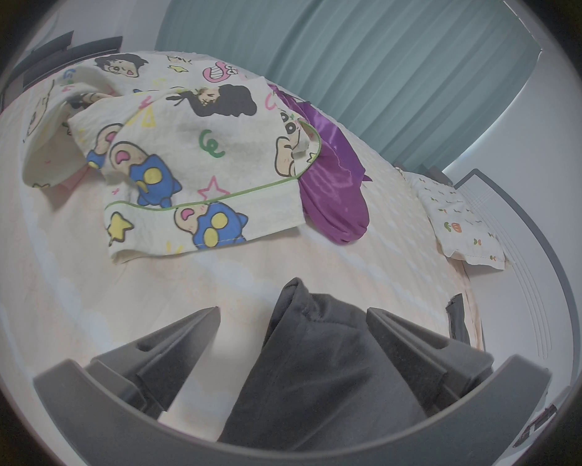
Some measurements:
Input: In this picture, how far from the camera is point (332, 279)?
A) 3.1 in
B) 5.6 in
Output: B
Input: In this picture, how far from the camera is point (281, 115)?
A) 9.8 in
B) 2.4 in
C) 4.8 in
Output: C
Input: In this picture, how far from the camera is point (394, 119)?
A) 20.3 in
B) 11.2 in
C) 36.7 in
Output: C
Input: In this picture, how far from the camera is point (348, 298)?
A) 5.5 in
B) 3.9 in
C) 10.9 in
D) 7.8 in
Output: A
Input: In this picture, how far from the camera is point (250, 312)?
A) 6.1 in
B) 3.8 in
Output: B
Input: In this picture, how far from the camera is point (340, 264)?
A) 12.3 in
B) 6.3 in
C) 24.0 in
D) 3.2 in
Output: B
